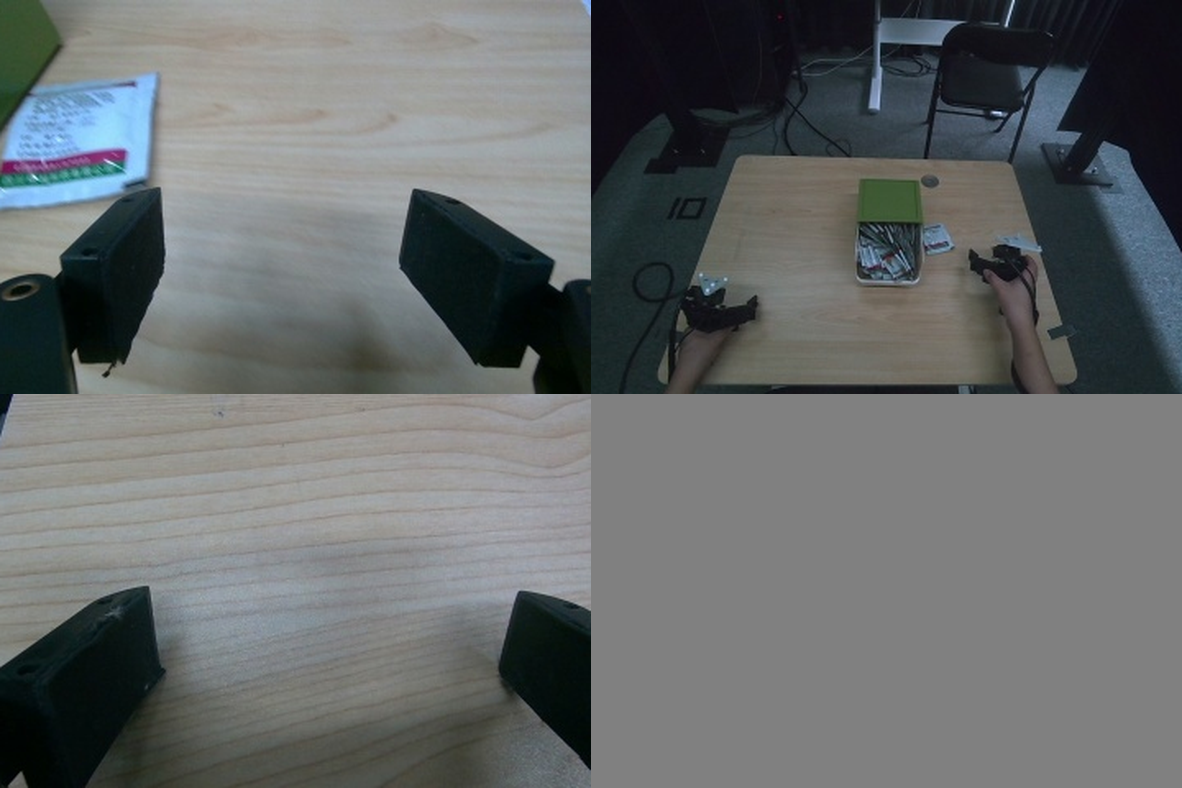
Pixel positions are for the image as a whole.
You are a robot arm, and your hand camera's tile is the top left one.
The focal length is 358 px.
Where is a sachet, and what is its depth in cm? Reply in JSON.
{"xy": [71, 143], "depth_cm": 16.6}
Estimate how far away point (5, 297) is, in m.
0.062
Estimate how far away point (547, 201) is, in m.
0.139
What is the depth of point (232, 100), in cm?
18.4
